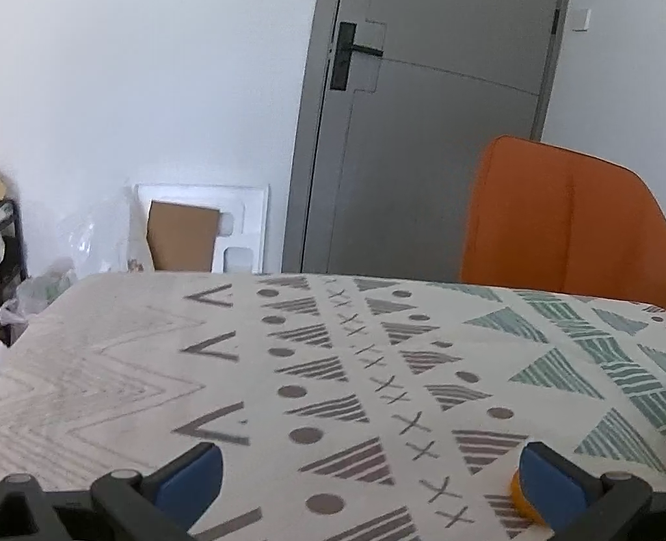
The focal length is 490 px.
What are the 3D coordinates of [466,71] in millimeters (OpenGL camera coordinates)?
(442, 702, -1541)

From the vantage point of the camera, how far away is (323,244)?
5.597 ft

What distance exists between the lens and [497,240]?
681 mm

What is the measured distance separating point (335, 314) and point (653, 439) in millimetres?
271

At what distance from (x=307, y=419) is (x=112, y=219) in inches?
52.41

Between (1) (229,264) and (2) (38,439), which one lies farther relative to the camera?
(1) (229,264)

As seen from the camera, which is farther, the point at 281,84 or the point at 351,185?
the point at 351,185

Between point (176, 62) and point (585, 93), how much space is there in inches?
52.43

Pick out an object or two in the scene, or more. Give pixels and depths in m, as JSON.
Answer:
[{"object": "orange chair", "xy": [570, 224], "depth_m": 0.777}]

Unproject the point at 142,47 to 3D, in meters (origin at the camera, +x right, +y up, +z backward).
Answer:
(-0.623, 0.737, -1.369)

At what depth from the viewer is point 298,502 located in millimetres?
210

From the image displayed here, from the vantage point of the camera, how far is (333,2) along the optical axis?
55.03 inches

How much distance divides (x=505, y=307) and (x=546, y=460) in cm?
36.1

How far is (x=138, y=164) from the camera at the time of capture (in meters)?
1.511

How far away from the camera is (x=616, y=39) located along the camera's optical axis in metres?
1.216

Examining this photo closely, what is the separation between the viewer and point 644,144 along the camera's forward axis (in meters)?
1.129

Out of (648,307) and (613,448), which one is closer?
(613,448)

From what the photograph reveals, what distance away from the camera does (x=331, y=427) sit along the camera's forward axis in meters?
0.264
